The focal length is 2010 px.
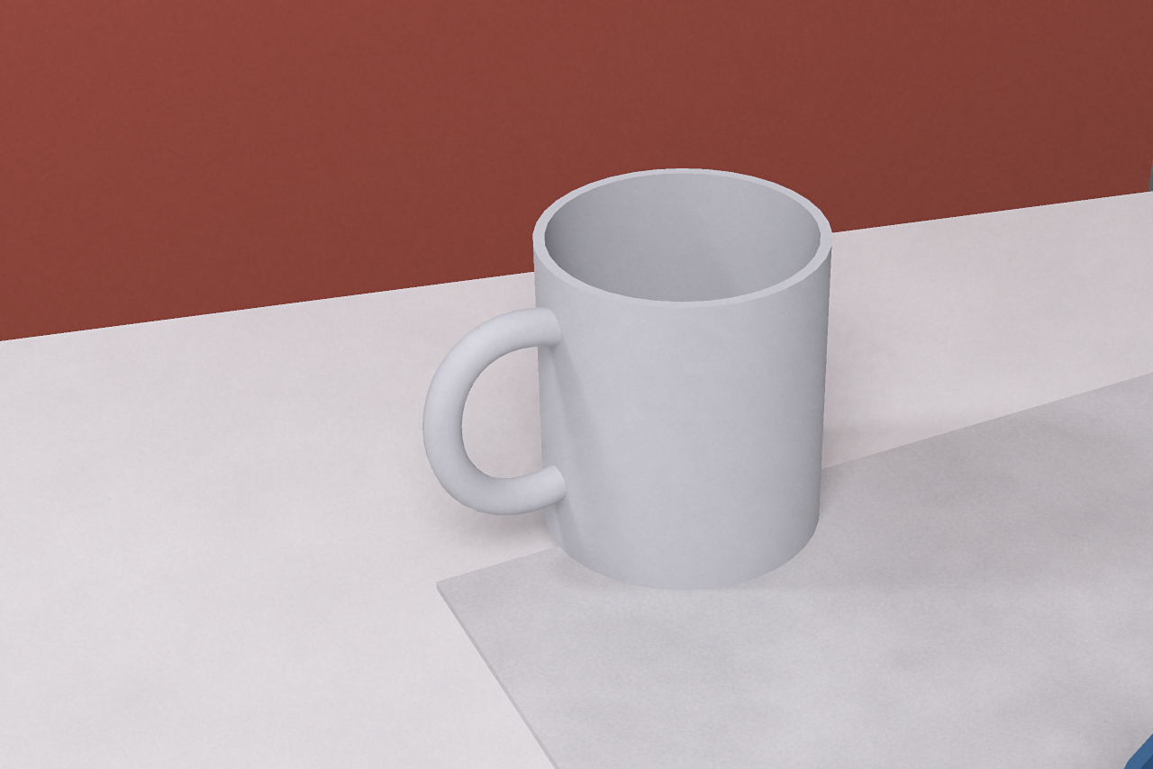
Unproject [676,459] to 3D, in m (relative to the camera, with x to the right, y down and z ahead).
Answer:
(0.025, 0.019, 0.510)

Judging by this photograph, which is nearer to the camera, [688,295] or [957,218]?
[688,295]

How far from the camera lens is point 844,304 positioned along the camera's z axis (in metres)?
0.663

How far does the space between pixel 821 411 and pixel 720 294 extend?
52mm

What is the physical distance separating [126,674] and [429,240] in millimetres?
435

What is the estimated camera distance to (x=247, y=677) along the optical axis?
51.0 cm

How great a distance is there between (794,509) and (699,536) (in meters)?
0.029

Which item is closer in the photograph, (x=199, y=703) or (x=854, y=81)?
(x=199, y=703)

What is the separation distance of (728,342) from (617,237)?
7.4 cm

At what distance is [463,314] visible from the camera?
0.664 meters

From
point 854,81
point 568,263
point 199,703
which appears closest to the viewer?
point 199,703

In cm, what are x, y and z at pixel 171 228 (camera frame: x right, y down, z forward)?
(-17.9, -6.9, 89.0)

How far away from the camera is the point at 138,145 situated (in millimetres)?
867

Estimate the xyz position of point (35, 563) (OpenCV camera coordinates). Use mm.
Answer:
(-149, 49, 553)

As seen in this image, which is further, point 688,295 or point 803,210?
point 688,295

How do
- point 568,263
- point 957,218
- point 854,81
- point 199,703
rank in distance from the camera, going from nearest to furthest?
point 199,703, point 568,263, point 957,218, point 854,81

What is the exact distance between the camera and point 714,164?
36.78 inches

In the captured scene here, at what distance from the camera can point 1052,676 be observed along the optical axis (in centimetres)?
49.9

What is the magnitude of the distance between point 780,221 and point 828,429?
8.4 cm

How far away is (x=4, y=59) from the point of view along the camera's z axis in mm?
835

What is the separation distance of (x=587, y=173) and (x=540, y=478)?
0.407m

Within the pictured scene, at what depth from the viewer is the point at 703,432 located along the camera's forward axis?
0.506m

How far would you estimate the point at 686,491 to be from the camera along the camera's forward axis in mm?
515
